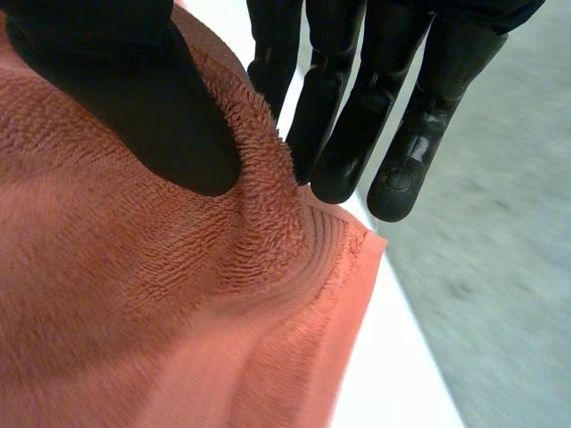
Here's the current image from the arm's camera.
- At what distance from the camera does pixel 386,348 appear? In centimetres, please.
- 36.9 cm
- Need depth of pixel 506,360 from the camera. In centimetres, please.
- 42.2 cm
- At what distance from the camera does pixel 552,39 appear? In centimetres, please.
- 43.7 cm
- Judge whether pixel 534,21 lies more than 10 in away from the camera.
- Yes
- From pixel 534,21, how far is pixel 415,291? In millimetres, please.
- 386 mm
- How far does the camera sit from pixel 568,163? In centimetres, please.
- 41.1 cm
